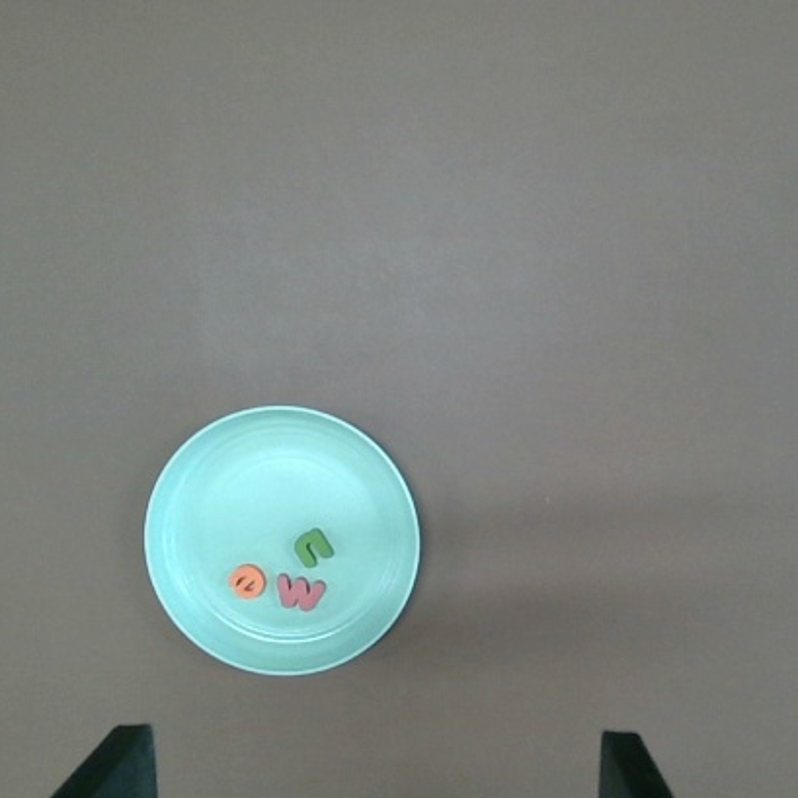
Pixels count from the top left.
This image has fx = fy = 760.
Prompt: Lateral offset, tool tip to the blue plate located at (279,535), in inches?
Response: 4.0 inches left.

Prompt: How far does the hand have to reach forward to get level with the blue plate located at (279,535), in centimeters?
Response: 40.0 centimeters.

